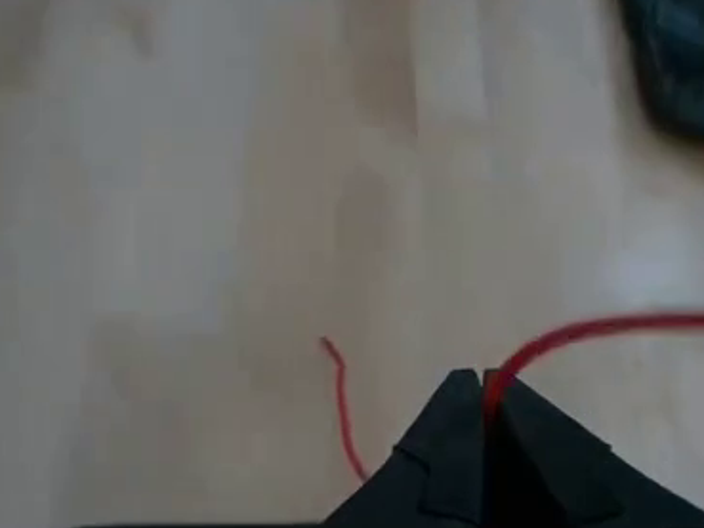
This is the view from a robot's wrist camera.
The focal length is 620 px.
The distance between the lens and the spot at pixel (434, 225) is 29.7cm.
Comparing the spot at pixel (500, 48) and the spot at pixel (48, 63), the smaller distance from the camera belongs to the spot at pixel (48, 63).
Along the camera's viewing axis, the spot at pixel (132, 300) is 23.4cm out.
Depth-wise, the spot at pixel (359, 63) exceeds the spot at pixel (527, 412) by 25.3cm.
The photo places the spot at pixel (178, 427) at a depth of 21.7cm.
